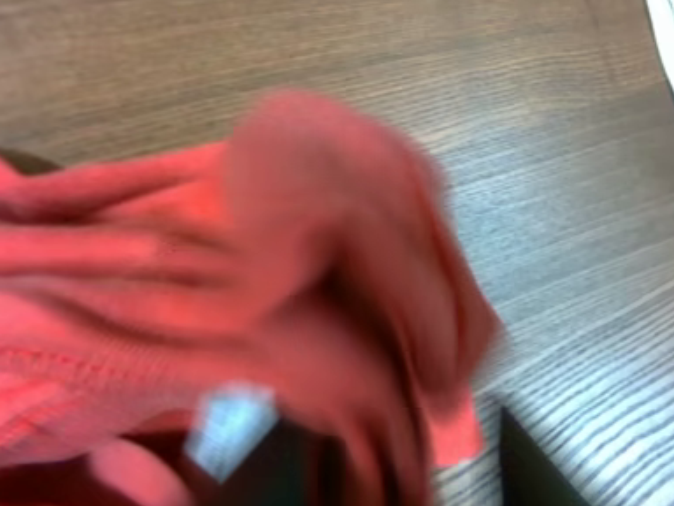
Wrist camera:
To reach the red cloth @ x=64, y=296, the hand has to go left.
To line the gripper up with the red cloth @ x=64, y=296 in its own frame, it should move 115 millimetres to the left and 36 millimetres down.
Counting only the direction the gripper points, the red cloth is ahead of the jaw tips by 91 millimetres.
